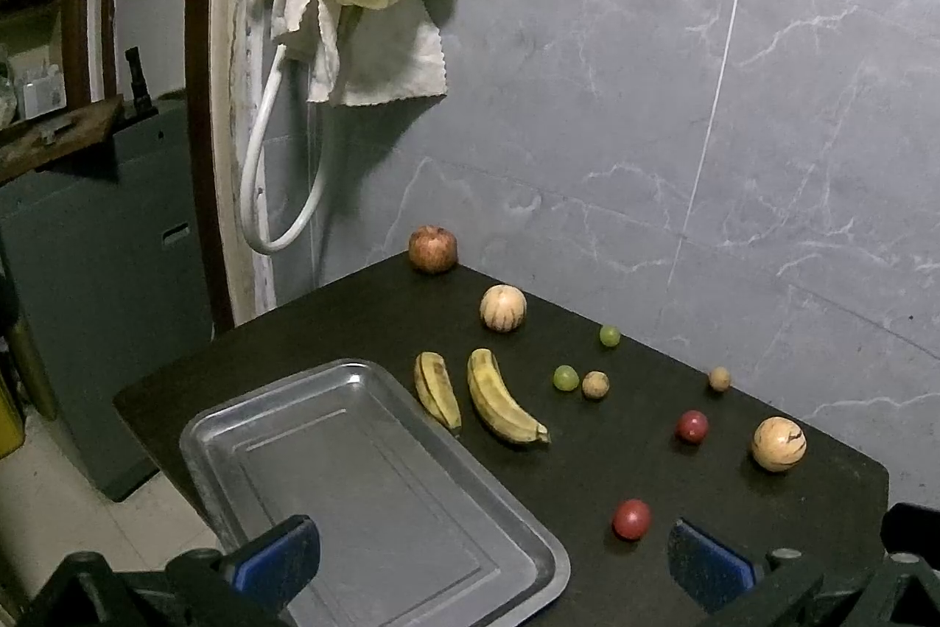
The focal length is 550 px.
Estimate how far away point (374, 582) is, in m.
0.356
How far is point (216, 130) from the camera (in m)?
0.689
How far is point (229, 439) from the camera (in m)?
0.439
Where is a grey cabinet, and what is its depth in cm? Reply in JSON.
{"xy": [92, 291], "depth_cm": 90.4}
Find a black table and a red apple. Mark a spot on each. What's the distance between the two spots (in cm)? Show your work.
Black table: pixel (635, 600), depth ≈ 36.5 cm
Red apple: pixel (433, 248), depth ≈ 67.7 cm
Gap in the image plane ≈ 37.5 cm
Depth gap = 67.7 − 36.5 = 31.2 cm
Total distance = √(gap in the image plane² + depth gap²) = √(37.5² + 31.2²) = 48.8 cm
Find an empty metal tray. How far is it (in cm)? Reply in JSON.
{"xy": [311, 438], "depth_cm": 45.4}
